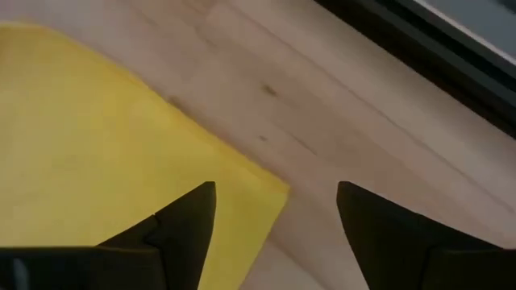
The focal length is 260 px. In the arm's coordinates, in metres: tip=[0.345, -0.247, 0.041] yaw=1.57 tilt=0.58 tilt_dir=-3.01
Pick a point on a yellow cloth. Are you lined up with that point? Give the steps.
Yellow cloth: at (106, 153)
Going straight down, the gripper lands at: (281, 194)
Gap right in the image ≈ -0.110 m
Gap up in the image ≈ 0.025 m
Image right, in the arm's axes = (cos(yaw), sin(yaw)) = (cos(1.57), sin(1.57)) = (0.001, 1.000)
Image up, in the arm's axes = (-sin(yaw), cos(yaw)) = (-1.000, 0.001)
Move = gap right × image right + gap up × image up = -0.110 × (0.001, 1.000) + 0.025 × (-1.000, 0.001) = (-0.025, -0.110) m
Target = tip + move = (0.345, -0.247) + (-0.025, -0.110) = (0.320, -0.357) m
Length of the move = √((-0.025)² + (-0.110)²) = 0.113 m
Lined up (within 0.02 m)? 0.113 ≥ 0.02, so no
